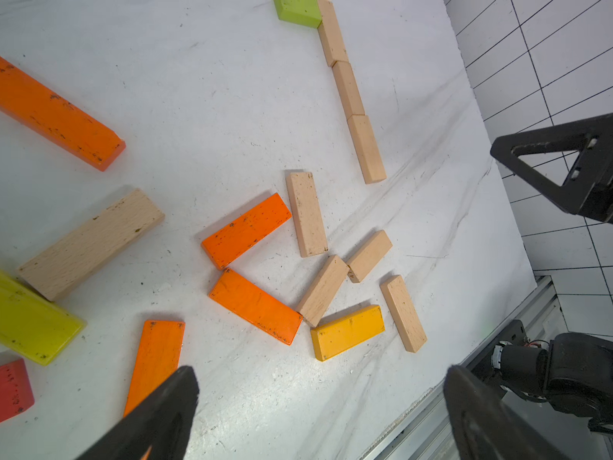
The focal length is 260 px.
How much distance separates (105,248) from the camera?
0.195 metres

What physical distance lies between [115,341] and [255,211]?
5.80 inches

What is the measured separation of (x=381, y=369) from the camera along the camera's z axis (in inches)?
12.24

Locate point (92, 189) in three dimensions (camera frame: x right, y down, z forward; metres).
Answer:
(-0.171, -0.031, 0.210)

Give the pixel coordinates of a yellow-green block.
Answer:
(2, 302)

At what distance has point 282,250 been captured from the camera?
27.8cm

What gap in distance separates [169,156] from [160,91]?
0.204 ft

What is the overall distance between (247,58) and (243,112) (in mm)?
66

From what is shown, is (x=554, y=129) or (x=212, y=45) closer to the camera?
(x=554, y=129)

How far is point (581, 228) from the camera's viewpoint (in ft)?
1.690

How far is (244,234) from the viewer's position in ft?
0.812

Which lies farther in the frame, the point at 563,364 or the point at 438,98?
the point at 438,98

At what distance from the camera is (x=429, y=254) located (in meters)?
0.393

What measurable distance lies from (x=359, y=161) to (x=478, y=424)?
31.5 cm

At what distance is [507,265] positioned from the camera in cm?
49.8

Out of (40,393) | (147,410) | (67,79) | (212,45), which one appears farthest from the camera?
(212,45)

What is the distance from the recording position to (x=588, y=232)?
508 mm

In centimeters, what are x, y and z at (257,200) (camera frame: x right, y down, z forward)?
(-5.1, -3.0, 27.5)
